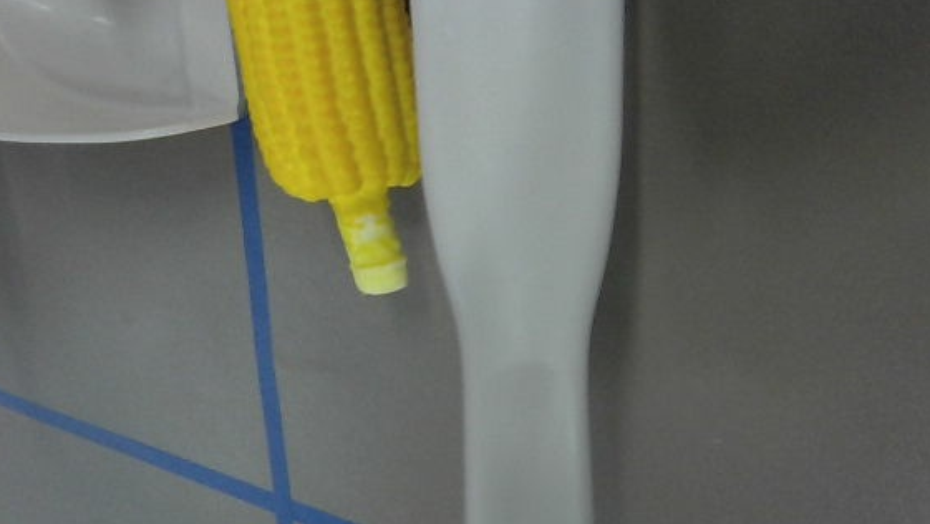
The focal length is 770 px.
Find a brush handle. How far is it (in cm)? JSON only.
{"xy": [521, 218], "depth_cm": 11.5}
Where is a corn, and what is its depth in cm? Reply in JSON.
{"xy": [320, 20], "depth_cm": 19.8}
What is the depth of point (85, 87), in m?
0.314
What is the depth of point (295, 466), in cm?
31.3
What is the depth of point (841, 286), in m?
0.186
